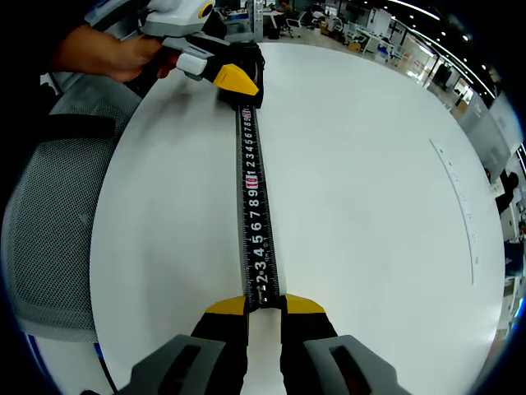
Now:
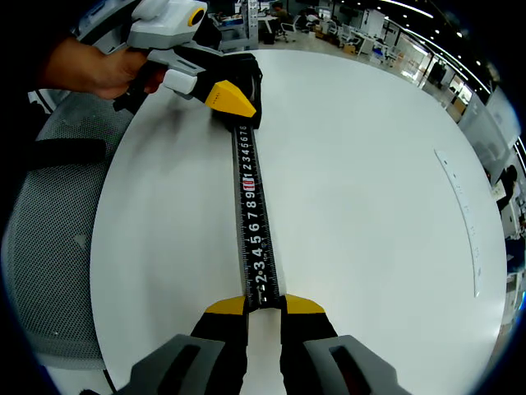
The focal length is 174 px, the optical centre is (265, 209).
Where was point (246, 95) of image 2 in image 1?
[250, 76]
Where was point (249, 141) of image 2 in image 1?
[252, 120]
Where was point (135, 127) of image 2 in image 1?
[144, 108]
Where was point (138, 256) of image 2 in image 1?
[139, 222]
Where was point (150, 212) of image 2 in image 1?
[155, 182]
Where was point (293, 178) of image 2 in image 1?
[291, 154]
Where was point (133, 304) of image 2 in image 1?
[129, 270]
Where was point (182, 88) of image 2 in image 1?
[194, 69]
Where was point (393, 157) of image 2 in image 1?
[389, 144]
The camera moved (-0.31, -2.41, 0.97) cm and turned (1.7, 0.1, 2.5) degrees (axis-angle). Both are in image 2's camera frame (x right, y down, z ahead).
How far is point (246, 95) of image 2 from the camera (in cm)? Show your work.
Match in image 1: (250, 76)
Lens distortion: too large to triangulate
Depth ≈ 15.9 cm
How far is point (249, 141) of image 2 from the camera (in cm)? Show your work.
Match in image 1: (252, 120)
Lens distortion: too large to triangulate
Depth ≈ 16.7 cm
